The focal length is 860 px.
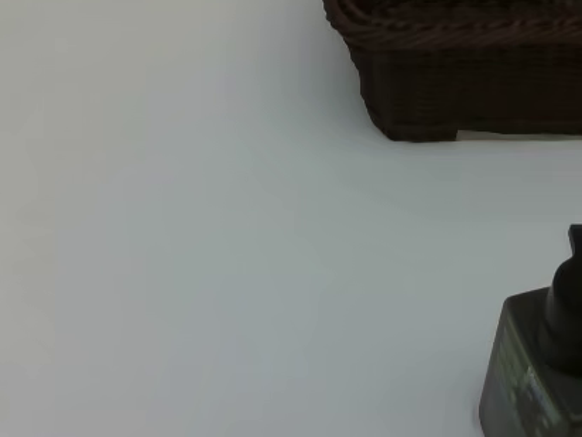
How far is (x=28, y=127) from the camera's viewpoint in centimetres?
57.2

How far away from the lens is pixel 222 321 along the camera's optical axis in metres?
0.465

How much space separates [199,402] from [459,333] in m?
0.141

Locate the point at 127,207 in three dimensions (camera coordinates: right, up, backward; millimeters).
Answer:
(-98, 7, -523)

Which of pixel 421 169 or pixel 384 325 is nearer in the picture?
pixel 384 325

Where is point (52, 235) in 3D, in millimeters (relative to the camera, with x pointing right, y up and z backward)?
(-139, -10, -510)

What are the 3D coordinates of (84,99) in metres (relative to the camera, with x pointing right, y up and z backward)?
(-0.139, 0.079, -0.590)

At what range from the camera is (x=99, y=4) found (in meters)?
0.661

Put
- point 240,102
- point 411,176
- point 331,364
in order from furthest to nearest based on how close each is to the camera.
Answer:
point 240,102, point 411,176, point 331,364

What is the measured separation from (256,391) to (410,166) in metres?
0.183

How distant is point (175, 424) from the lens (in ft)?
1.397

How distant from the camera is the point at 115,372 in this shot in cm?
44.7

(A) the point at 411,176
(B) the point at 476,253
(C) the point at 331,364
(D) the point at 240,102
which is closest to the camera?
(C) the point at 331,364

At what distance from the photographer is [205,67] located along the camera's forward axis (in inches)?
23.95

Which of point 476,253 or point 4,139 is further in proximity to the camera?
point 4,139

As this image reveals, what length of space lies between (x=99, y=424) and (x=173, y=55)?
11.36 inches

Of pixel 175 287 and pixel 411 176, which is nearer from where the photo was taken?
pixel 175 287

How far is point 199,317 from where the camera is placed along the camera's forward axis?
0.467 m

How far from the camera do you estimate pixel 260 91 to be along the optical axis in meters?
0.589

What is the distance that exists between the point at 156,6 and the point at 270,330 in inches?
12.15

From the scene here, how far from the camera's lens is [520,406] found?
352 mm

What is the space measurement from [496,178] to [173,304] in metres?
0.211

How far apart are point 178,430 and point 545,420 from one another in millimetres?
182
